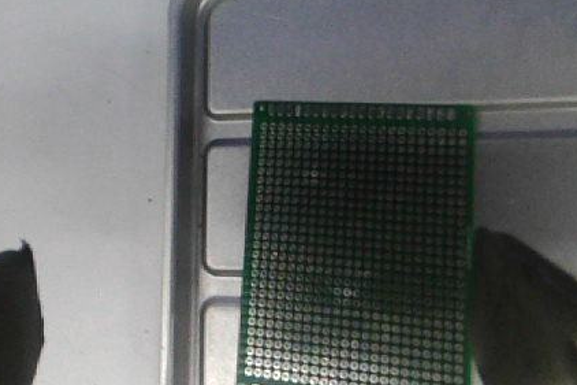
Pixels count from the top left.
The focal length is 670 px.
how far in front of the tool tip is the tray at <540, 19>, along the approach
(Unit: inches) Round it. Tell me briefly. Along the tool axis, the tray at <540, 19> sits beyond the tool tip by 3 in.
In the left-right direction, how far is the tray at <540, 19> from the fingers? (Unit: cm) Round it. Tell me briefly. Taken left-right from the claw, the tray at <540, 19> is located 7 cm to the right.
